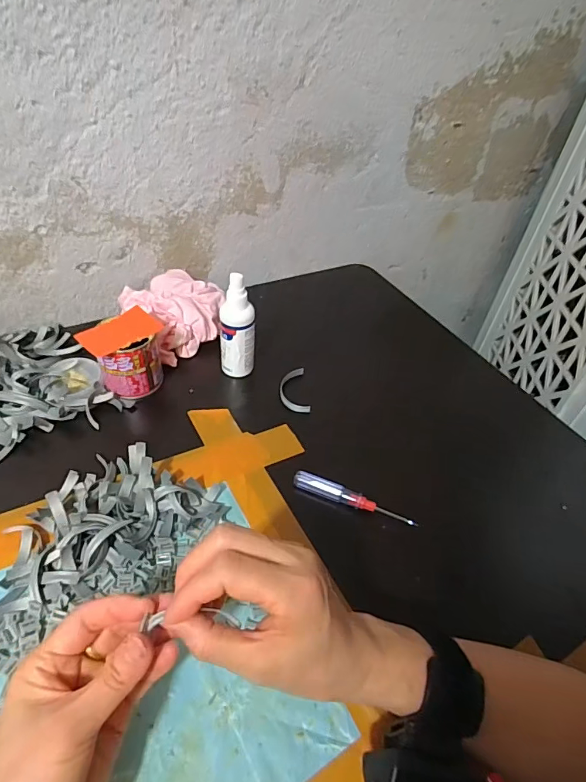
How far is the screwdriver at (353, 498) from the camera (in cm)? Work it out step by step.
Edges: (293, 477), (417, 526)
Physical size across the view ≈ 12.8 cm
Apparent size = √((417 - 293)² + (526 - 477)²) = 133 px
Focal length ≈ 450 px
Distance = focal length · physical size / apparent size = 450 · 12.8 / 133 = 43.3 cm
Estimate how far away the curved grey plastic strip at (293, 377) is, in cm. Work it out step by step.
Edges: (294, 369), (302, 414)
Physical size across the view ≈ 5.5 cm
Apparent size = √((302 - 294)² + (414 - 369)²) = 46 px
Distance = focal length · physical size / apparent size = 450 · 5.5 / 46 = 53.8 cm
